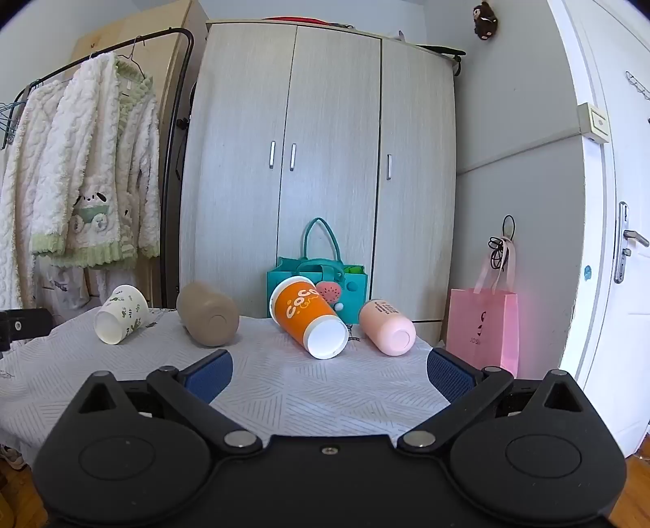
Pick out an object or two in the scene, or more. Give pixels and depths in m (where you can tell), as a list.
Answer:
- teal bag (317,280)
- wardrobe (321,142): 1.013 m
- pink cup (388,327): 0.407 m
- pink bag (484,325): 0.850 m
- orange cup (309,317): 0.397 m
- tan cup (207,319): 0.375 m

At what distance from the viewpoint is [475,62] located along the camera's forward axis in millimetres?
912

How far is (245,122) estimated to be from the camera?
0.946m

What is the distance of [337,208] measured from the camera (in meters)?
1.065

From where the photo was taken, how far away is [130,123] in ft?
2.312

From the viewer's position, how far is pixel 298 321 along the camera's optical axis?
0.407 meters

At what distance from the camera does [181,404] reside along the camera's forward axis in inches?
2.65

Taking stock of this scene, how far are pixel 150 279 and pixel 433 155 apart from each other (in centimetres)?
126.7

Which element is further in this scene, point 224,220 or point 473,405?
point 224,220

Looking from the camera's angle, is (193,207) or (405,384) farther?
(193,207)

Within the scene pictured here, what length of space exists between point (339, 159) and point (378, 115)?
255 millimetres

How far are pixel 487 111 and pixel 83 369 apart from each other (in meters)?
1.346

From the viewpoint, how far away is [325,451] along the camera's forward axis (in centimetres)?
5.5

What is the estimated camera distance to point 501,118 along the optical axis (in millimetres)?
829

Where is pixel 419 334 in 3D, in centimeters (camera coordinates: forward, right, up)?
(122.9, 39.0, -21.4)

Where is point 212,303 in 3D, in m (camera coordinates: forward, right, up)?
(0.378, -0.151, -0.026)

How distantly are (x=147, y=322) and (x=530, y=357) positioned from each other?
3.041 feet

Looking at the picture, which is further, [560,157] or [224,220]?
[224,220]
